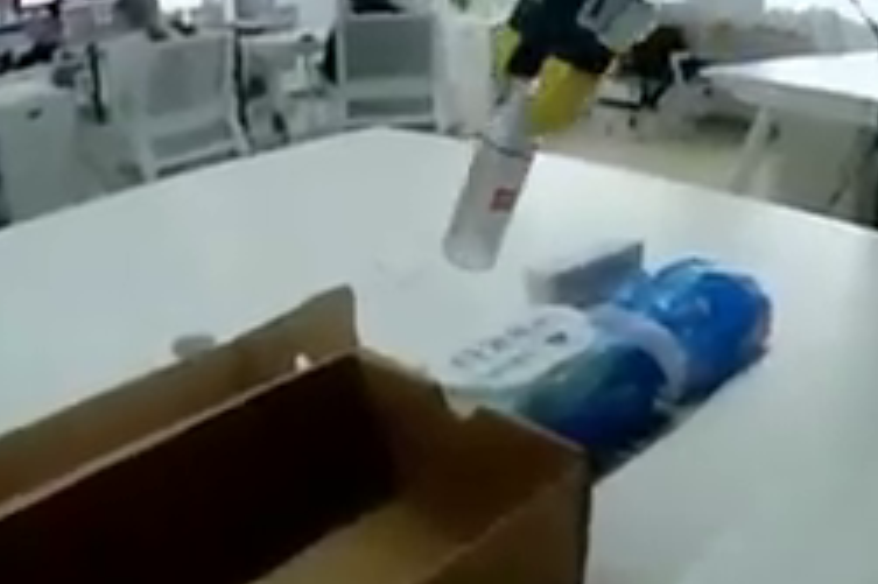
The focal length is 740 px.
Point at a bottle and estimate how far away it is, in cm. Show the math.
Location: (505, 152)
Edge pixels: (462, 268), (527, 94)
Size in pixels = √((527 - 462)² + (268 - 94)²) = 186 px
Actual size ≈ 11.1 cm
Depth = focal length · actual size / size in pixels = 740 · 11.1 / 186 = 44.2 cm
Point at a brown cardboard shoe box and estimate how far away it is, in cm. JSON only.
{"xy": [285, 547], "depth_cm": 37.4}
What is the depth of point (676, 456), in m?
0.452
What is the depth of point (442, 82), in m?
3.153
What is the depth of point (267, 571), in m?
0.358
